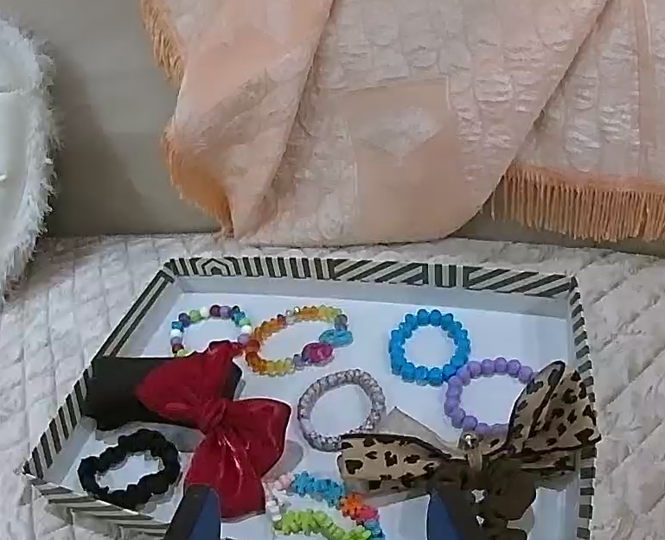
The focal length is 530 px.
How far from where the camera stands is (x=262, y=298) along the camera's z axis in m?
0.441

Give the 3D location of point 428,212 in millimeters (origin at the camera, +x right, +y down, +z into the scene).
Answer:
(81, -50, 449)

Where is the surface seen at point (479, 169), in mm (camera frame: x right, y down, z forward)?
(115, -82, 407)

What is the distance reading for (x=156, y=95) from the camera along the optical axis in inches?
21.01

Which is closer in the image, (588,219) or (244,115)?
(588,219)

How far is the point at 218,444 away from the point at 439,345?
167 mm

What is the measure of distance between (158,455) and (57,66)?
478mm

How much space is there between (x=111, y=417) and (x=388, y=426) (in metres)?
0.190

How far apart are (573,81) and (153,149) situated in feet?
1.416

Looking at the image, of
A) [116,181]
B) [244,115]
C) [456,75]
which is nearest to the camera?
[456,75]

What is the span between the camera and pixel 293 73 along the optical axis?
1.403 feet

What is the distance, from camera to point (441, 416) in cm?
31.7

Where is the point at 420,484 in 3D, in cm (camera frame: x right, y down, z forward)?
(5.0, 11.7, 27.5)

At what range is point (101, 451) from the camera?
33.1 centimetres

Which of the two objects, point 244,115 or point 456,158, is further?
point 244,115

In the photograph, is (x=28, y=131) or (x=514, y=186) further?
(x=28, y=131)

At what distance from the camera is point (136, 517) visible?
0.253 meters

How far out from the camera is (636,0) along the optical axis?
0.322 meters

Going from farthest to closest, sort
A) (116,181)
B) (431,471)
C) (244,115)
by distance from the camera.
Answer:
(116,181)
(244,115)
(431,471)

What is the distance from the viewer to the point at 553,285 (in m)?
0.360

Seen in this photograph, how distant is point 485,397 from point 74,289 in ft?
1.413

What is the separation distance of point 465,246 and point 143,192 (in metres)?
0.375

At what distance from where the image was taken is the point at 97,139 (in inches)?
22.84
